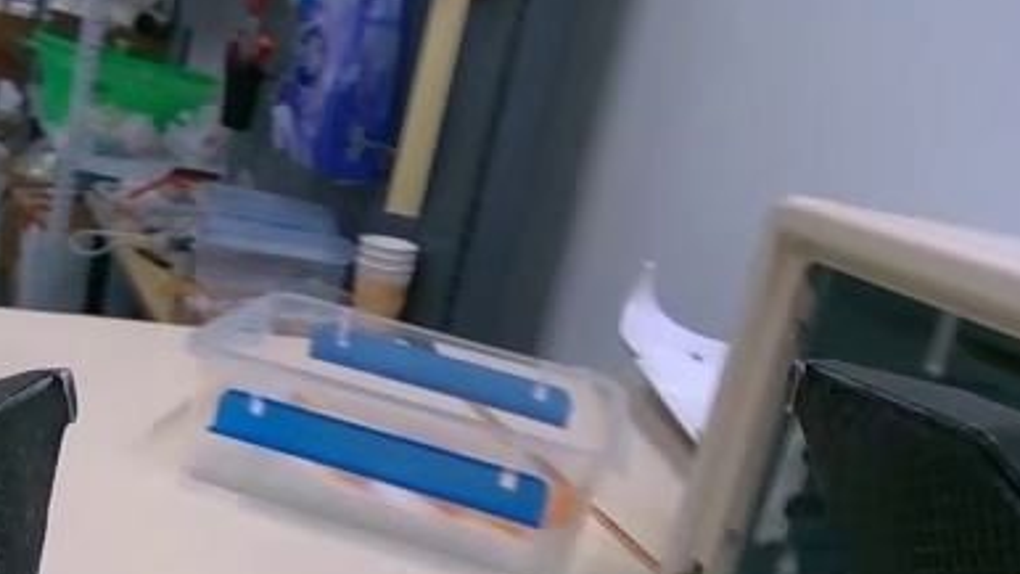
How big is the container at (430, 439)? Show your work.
Physical size ~ 18.0 cm
Opposite edges: (205, 378), (595, 484)
Size in the image = sqrt((595 - 205)**2 + (484 - 378)**2) = 404 px
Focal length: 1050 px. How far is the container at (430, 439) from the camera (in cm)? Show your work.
Depth = focal length * physical size / size in the image = 1050 * 18.0 / 404 = 46.8 cm
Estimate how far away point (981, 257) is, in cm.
29.5
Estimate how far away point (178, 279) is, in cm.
126.6
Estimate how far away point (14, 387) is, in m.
0.09
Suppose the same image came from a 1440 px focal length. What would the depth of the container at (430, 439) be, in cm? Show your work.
Depth = focal length * physical size / size in the image = 1440 * 18.0 / 404 = 64.2 cm
